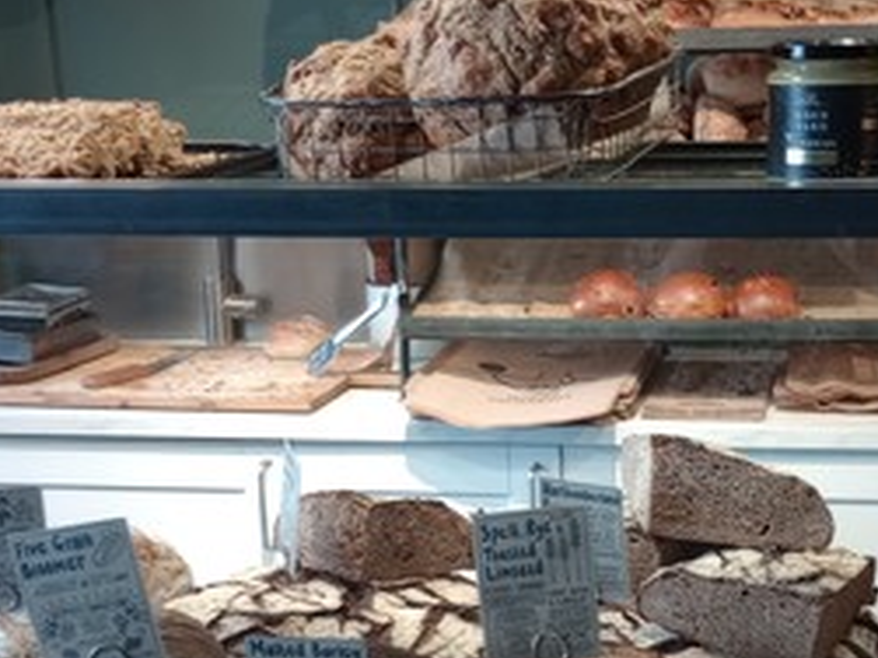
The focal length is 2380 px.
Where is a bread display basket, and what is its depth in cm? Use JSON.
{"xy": [470, 131], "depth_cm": 165.9}
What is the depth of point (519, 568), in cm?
174.0
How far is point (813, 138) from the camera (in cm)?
156.7
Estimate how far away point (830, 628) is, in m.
1.979
